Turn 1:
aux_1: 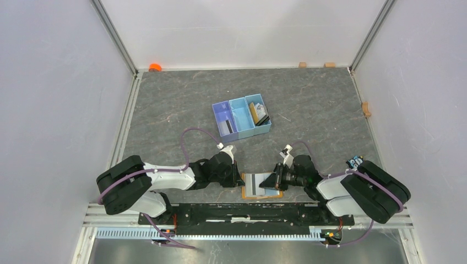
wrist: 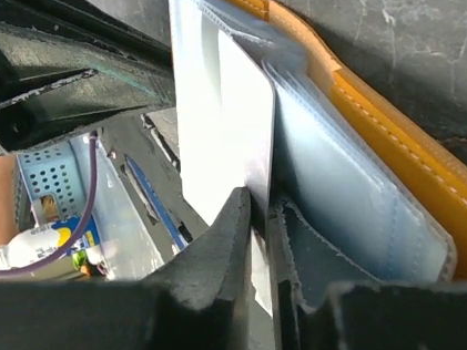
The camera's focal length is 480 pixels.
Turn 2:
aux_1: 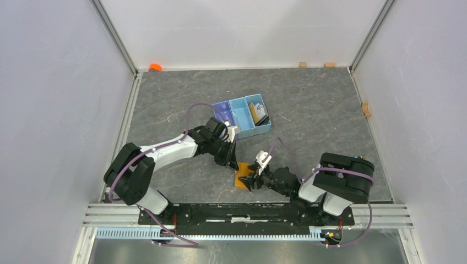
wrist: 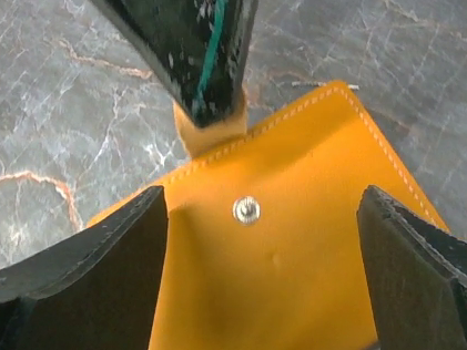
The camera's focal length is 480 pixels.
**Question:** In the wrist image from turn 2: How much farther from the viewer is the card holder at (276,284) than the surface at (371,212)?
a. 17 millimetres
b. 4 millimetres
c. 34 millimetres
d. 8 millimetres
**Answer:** c.

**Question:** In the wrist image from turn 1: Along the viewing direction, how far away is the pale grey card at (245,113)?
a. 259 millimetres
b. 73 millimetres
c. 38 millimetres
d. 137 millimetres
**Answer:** d.

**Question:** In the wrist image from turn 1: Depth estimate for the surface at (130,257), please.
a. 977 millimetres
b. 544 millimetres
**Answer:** b.

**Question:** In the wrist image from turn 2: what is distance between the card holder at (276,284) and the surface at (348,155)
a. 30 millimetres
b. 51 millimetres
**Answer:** b.

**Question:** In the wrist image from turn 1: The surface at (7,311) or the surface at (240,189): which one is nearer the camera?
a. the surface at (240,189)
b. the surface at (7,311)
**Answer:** b.

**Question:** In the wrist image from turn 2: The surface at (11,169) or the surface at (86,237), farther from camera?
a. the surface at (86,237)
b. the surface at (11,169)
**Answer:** b.

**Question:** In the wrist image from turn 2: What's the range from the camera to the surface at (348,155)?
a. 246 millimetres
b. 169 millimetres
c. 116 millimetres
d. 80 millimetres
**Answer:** b.

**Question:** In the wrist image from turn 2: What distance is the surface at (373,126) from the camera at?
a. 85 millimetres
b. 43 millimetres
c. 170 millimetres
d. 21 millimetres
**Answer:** c.

